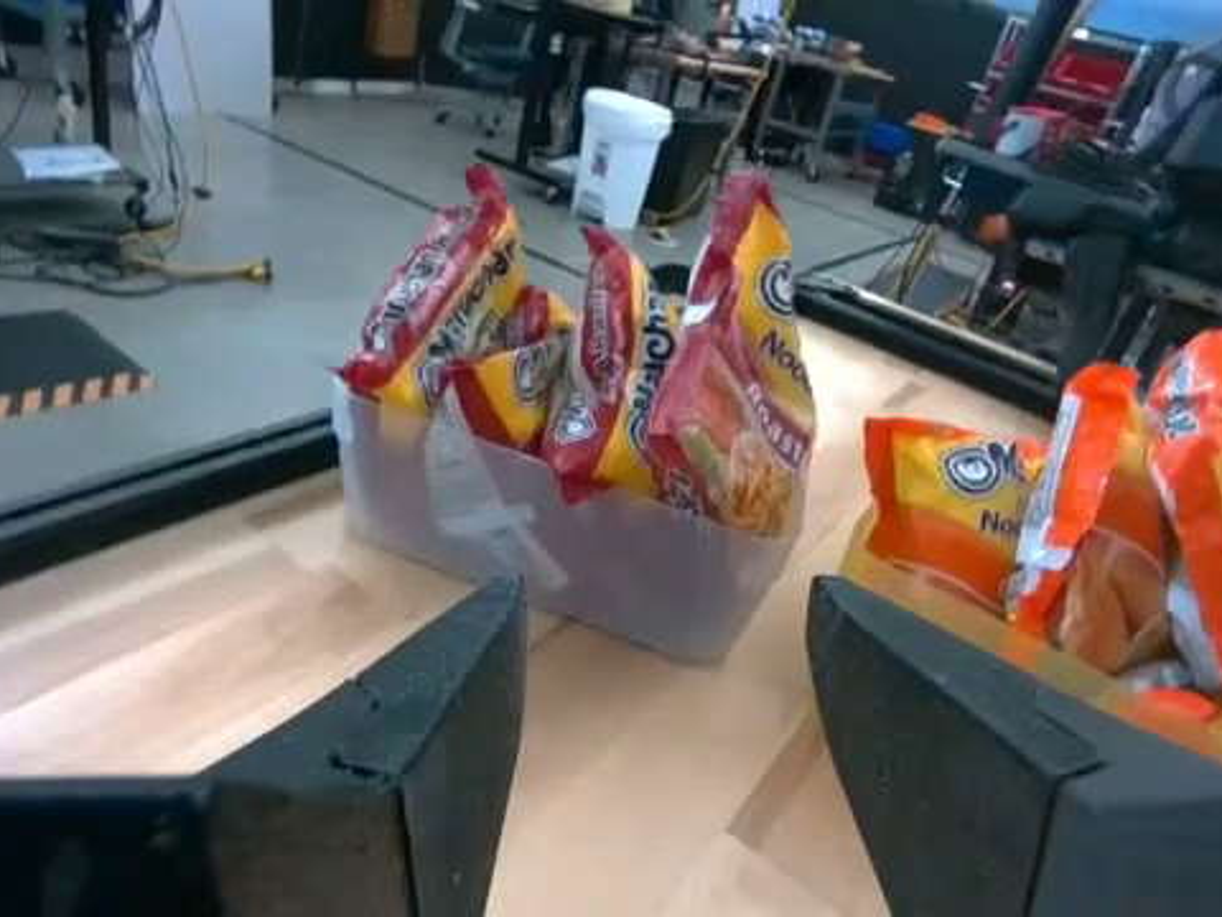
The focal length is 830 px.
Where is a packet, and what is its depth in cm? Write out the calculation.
Position in the image: (953, 475)
Opposite edges: (872, 486), (1019, 527)
Span in the image = sqrt((1019 - 872)**2 + (527 - 486)**2) = 153 px
Physical span ~ 5.3 cm
Depth = focal length * physical span / span in the image = 830 * 5.3 / 153 = 28.8 cm
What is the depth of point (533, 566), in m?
0.316
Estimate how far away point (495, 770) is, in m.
0.087
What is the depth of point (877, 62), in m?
5.219
